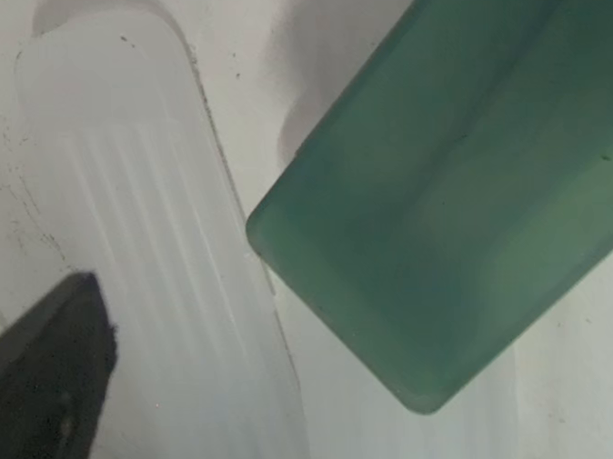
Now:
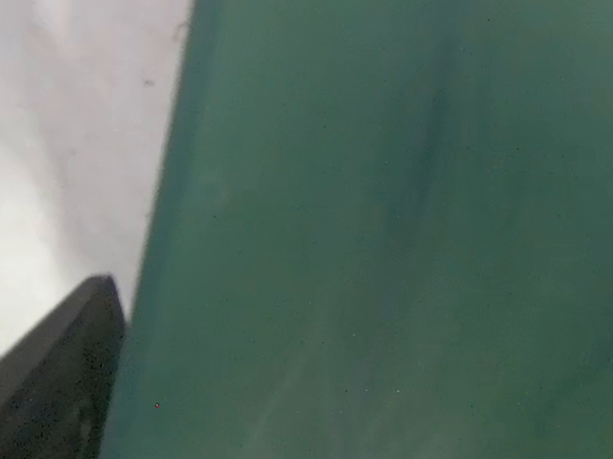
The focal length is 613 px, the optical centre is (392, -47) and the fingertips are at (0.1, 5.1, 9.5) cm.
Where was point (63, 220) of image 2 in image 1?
out of view
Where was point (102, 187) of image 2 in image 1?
out of view
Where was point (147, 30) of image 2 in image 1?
out of view
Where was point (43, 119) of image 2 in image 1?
out of view
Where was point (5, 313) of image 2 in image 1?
[219, 31]
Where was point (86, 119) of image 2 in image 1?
out of view
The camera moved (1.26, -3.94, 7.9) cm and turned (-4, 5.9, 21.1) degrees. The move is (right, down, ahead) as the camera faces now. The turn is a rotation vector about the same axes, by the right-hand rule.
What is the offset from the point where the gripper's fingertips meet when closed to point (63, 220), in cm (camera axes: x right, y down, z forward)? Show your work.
Match in image 1: out of view, so can't triangulate
Depth by eye: about 12.0 cm
Right of the camera: about -6.5 cm
Down from the camera: about 4.9 cm
Offset = (right, down, depth) - fingertips = (-6.5, 4.9, 12.0) - (0.1, 5.1, 9.5) = (-6.6, -0.2, 2.5) cm
Is that point where the fingertips would close? no
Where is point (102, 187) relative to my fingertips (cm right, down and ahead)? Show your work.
Match in image 1: out of view, so can't triangulate
Depth by eye: about 11.4 cm
Right of the camera: about -5.4 cm
Down from the camera: about 4.1 cm
Offset = (right, down, depth) - fingertips = (-5.4, 4.1, 11.4) - (0.1, 5.1, 9.5) = (-5.5, -1.0, 1.9) cm
Is that point where the fingertips would close? no
